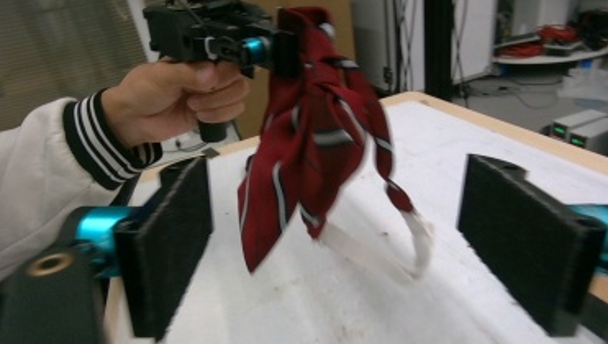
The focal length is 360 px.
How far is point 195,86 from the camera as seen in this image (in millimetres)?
238

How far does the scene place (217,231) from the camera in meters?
0.406

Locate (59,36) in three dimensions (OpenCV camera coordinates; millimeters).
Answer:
(-1179, -653, 1672)

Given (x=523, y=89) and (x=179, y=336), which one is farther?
(x=523, y=89)

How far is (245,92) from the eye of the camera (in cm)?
28.3

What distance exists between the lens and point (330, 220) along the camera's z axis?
0.391m

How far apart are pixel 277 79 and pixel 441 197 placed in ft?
0.874

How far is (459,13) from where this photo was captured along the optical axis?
2.118 metres

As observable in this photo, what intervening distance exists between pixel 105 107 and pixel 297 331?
234 millimetres

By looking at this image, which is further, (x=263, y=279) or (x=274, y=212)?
(x=263, y=279)

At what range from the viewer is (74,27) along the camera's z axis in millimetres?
1680

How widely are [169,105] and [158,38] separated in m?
0.056

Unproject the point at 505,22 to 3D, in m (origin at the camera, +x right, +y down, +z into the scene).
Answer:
(1.480, -1.103, 2.593)

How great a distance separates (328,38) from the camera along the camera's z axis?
0.177 meters

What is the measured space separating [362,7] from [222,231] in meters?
2.133

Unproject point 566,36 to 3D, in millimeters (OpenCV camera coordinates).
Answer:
(1739, -898, 2348)

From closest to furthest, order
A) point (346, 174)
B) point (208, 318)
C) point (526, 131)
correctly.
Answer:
point (346, 174) < point (208, 318) < point (526, 131)

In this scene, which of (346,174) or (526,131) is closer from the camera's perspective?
(346,174)

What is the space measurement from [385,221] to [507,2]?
9.304 ft

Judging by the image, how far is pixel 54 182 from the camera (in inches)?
11.38

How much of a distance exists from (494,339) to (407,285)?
0.071m

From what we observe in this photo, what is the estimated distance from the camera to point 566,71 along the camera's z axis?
2441mm

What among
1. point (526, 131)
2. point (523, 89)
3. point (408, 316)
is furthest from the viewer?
point (523, 89)
